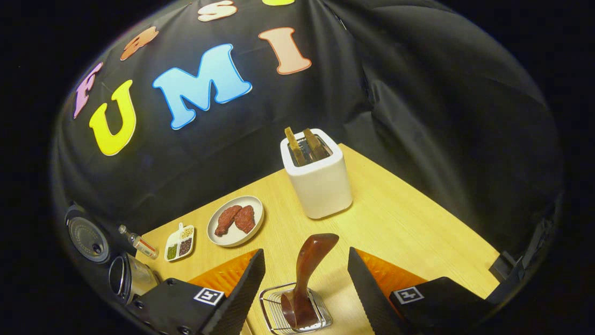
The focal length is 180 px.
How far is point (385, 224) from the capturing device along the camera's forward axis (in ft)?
1.077

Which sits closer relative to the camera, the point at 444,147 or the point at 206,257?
the point at 206,257

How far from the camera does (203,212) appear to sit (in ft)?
1.917

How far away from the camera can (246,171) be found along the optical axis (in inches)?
27.48

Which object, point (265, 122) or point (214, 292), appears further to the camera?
point (265, 122)

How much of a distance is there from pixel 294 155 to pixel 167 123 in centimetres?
54.9

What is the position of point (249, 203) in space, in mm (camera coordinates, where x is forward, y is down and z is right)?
(527, 130, -156)

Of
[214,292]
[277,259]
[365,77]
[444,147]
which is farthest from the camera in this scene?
[365,77]

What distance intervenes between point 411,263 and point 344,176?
0.822ft

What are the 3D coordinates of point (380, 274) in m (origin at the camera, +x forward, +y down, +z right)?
(0.083, 0.079, 0.055)

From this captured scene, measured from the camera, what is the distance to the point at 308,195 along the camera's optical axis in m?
0.353

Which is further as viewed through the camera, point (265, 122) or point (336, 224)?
point (265, 122)

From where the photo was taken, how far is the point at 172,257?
0.392m

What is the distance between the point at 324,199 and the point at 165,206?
72.2 centimetres

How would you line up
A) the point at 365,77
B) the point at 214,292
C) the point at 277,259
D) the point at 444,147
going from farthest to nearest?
the point at 365,77 > the point at 444,147 > the point at 277,259 > the point at 214,292

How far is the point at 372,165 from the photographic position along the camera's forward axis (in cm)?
52.3

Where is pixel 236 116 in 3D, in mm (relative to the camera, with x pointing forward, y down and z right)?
(606, -226, -232)

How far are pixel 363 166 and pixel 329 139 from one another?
204mm

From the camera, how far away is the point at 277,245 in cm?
37.2

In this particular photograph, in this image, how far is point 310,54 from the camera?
0.603 meters

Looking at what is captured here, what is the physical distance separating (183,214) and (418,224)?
888mm

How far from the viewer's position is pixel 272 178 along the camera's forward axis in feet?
2.096

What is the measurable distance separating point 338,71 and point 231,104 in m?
0.488
